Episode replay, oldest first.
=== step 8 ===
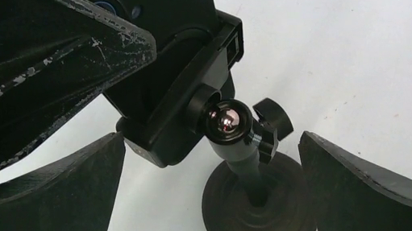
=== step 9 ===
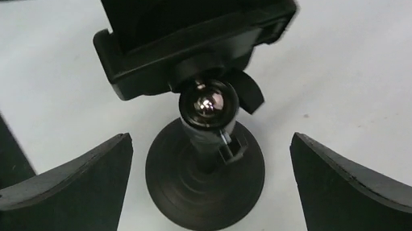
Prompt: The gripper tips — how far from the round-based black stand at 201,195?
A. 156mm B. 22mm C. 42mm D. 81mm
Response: A

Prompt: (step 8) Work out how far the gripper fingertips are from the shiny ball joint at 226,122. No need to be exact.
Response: 20mm.

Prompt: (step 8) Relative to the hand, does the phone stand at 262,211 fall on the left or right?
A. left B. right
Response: B

